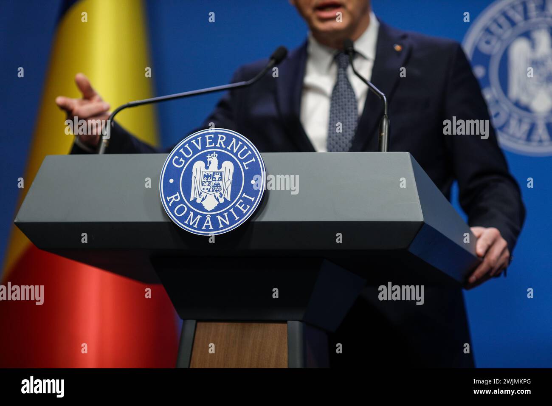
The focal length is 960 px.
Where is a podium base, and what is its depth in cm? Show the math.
Pixel: (252, 345)
Endpoints: (180, 344), (327, 346)
Apparent size = √((327 − 180)² + (346 − 344)²) = 147 px
Real size ≈ 25.3 cm
Depth = focal length × real size ÷ apparent size = 960 × 25.3 ÷ 147 = 165.2 cm
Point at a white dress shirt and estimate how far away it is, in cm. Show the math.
Pixel: (328, 79)
Endpoints: (305, 130), (372, 12)
Apparent size = √((372 − 305)² + (130 − 12)²) = 136 px
Real size ≈ 35.3 cm
Depth = focal length × real size ÷ apparent size = 960 × 35.3 ÷ 136 = 249.2 cm
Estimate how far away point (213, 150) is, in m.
1.610
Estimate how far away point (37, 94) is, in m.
2.873
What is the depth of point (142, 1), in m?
2.936
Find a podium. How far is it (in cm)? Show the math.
Pixel: (263, 255)
Endpoints: (15, 222), (475, 255)
Apparent size = √((475 − 15)² + (255 − 222)²) = 461 px
Real size ≈ 78.4 cm
Depth = focal length × real size ÷ apparent size = 960 × 78.4 ÷ 461 = 163.3 cm
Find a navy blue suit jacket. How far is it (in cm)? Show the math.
Pixel: (413, 135)
Endpoints: (290, 52), (512, 248)
Apparent size = √((512 − 290)² + (248 − 52)²) = 296 px
Real size ≈ 72.8 cm
Depth = focal length × real size ÷ apparent size = 960 × 72.8 ÷ 296 = 236.1 cm
